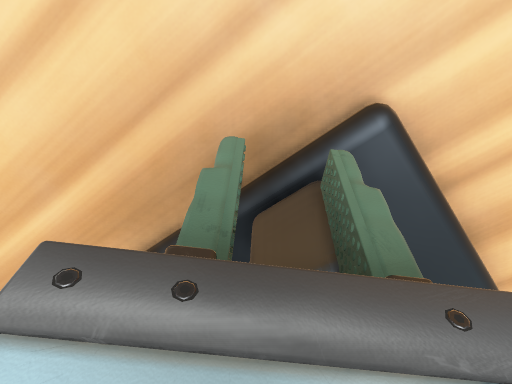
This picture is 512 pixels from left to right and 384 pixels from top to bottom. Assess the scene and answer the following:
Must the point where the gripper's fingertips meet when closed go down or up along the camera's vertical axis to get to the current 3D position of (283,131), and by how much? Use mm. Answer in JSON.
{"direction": "up", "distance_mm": 20}

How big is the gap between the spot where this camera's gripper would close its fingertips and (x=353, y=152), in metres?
0.039

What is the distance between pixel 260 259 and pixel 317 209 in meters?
0.035

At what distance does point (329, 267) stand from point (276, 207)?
58 millimetres

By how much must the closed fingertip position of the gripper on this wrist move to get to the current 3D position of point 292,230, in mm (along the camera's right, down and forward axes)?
(4, 31, 0)

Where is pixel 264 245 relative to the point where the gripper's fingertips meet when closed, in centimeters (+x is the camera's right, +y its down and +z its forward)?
(-0.9, 3.9, 0.7)

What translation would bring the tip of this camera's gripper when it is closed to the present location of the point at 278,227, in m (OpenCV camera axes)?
(-0.002, 0.031, 0.009)

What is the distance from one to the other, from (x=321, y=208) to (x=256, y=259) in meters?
0.038

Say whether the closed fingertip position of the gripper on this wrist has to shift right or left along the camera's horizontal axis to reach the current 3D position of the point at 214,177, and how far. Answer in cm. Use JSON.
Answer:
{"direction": "left", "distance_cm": 2.7}

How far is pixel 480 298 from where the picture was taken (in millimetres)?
66

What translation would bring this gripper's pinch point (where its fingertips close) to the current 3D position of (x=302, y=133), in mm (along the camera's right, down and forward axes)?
(13, -19, 34)

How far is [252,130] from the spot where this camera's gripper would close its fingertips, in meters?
0.042

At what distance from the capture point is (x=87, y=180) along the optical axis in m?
0.208

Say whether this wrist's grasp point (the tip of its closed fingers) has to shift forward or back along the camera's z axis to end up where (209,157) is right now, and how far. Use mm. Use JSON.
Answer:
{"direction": "forward", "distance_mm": 44}

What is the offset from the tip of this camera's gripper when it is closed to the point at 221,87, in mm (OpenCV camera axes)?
(-31, -41, 21)

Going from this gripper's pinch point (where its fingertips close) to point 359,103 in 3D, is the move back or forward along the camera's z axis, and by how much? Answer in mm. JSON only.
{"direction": "forward", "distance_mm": 23}

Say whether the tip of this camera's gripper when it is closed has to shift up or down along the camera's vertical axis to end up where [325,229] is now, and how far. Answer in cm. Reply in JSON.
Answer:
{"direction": "down", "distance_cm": 2.9}

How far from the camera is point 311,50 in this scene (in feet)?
0.528

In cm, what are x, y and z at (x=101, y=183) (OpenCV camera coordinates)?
(-9.7, -0.5, 20.9)

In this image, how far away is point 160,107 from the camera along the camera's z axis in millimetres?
180
